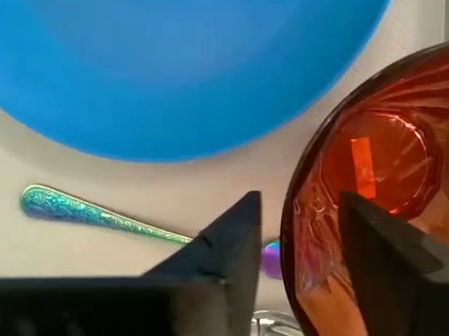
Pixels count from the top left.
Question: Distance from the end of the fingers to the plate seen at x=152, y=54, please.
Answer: ~12.3 centimetres.

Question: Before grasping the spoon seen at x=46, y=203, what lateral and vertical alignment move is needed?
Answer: Left: 14.0 centimetres and down: 4.5 centimetres.

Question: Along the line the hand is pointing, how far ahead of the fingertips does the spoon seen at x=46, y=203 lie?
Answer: ~7.6 centimetres.

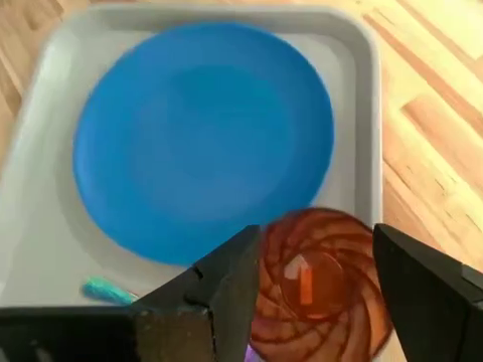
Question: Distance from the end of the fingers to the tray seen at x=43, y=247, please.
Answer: ~31.2 centimetres.

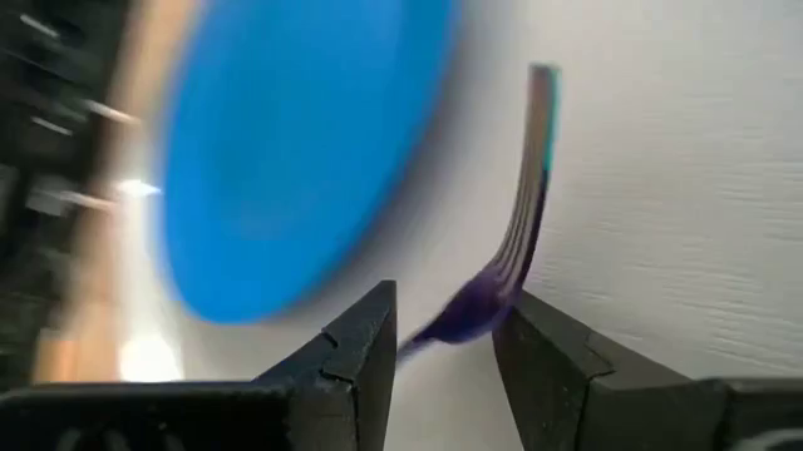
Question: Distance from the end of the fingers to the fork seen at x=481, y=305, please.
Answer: ~0.9 centimetres.

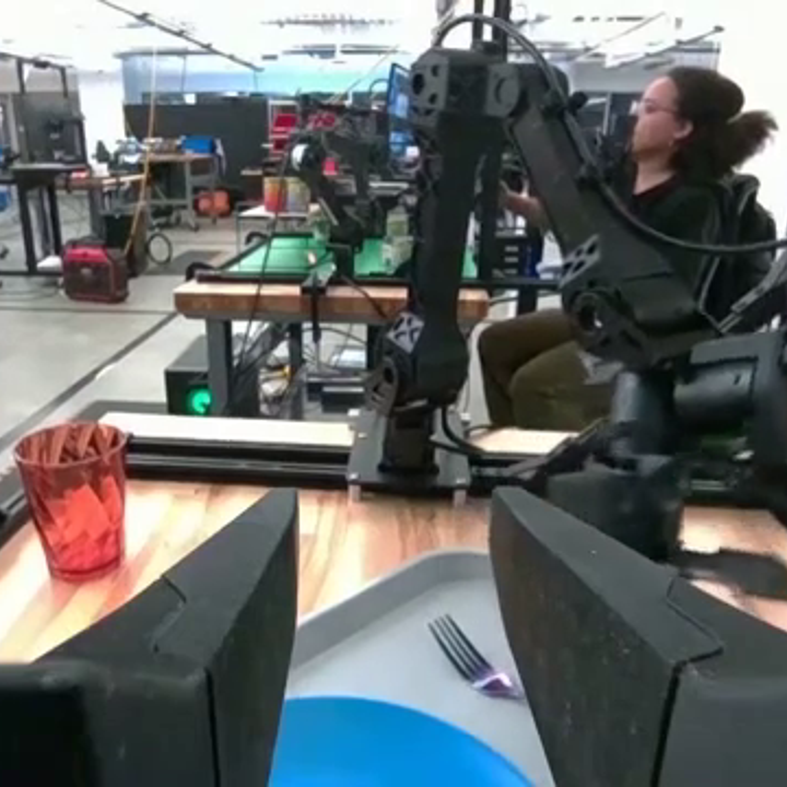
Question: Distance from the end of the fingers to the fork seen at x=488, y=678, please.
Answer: ~42.3 centimetres.

